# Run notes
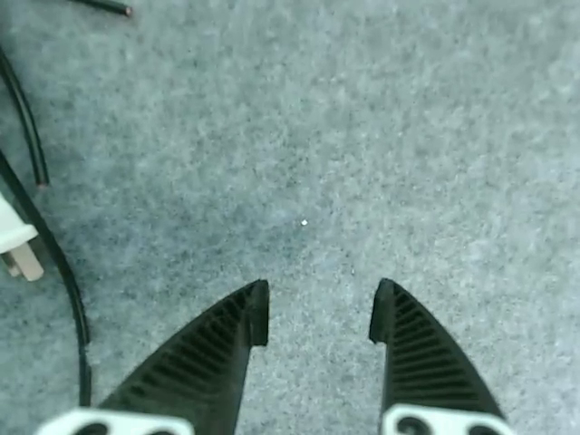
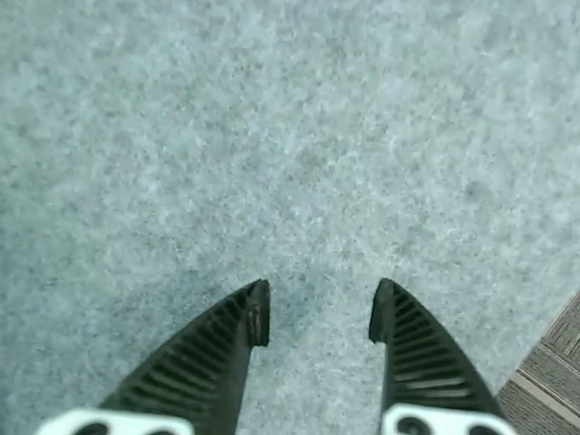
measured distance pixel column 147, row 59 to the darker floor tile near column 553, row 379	1134 mm.
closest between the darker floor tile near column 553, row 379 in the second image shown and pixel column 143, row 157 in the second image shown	Pixel column 143, row 157 in the second image shown.
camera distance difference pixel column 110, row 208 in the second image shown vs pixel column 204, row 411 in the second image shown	61 mm.
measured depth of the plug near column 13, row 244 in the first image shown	136 mm.
